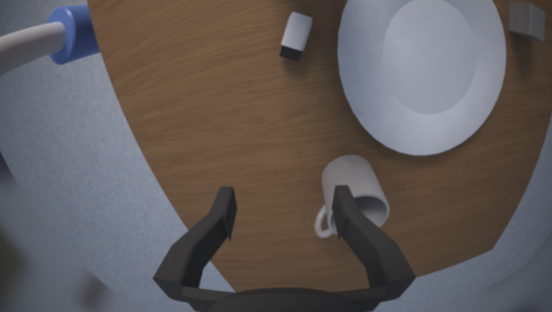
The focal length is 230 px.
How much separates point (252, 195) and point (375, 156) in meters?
0.182

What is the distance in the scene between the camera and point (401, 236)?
0.366 meters

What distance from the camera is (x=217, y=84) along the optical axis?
0.798 ft

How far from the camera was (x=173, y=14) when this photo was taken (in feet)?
0.656

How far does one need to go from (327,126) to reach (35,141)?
108.14 inches

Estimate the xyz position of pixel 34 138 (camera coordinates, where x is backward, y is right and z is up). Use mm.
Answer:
(-1346, -2440, 167)

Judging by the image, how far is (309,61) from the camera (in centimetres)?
22.4

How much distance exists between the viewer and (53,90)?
1.084 metres

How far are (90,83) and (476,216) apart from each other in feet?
6.155

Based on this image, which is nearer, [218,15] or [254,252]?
[218,15]

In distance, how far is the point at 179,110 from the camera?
262 millimetres

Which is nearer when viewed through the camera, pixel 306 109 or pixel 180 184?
pixel 306 109

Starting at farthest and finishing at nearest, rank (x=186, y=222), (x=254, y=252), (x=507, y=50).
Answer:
1. (x=254, y=252)
2. (x=186, y=222)
3. (x=507, y=50)

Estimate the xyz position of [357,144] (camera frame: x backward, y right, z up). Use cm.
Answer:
(-27.3, 10.3, 1.4)

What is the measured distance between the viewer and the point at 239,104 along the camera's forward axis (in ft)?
0.838

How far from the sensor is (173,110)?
0.864 ft

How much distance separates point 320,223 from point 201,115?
0.693 feet
